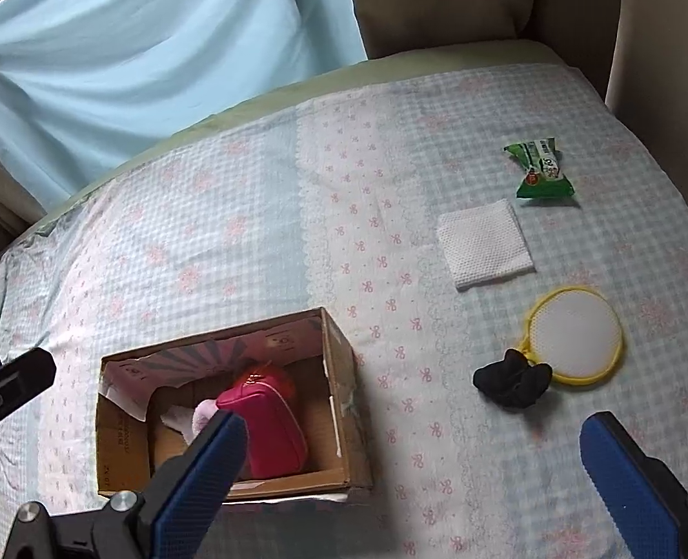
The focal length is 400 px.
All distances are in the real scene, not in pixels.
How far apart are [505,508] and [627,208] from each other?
16.05 inches

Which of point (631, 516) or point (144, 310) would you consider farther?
point (144, 310)

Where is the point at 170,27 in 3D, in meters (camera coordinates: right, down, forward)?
(-0.480, -0.651, 0.808)

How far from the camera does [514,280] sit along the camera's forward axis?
0.431m

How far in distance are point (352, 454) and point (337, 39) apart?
981 mm

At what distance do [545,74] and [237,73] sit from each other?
78.6 cm

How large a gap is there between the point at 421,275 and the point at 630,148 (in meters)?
0.387

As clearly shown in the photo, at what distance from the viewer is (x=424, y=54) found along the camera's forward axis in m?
0.724

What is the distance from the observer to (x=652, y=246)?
1.265 feet

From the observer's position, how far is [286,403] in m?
0.383

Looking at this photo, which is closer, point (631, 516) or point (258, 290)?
point (631, 516)

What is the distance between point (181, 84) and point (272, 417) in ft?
3.248

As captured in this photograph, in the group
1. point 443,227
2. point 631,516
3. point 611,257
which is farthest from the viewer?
point 443,227

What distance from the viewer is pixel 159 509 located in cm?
7.0

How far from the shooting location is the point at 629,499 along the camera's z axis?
0.065 m

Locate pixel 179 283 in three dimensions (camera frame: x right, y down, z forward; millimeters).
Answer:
(-265, 3, 596)

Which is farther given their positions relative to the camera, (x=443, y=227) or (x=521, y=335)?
(x=443, y=227)

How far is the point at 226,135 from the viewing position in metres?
0.749

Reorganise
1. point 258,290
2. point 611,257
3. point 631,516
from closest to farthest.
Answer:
point 631,516 → point 611,257 → point 258,290

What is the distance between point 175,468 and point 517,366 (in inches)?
13.43

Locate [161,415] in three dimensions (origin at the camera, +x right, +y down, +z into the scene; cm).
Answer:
(-25.7, 17.8, 48.1)

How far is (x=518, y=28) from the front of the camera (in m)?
0.686

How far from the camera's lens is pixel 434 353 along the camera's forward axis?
42.2 cm
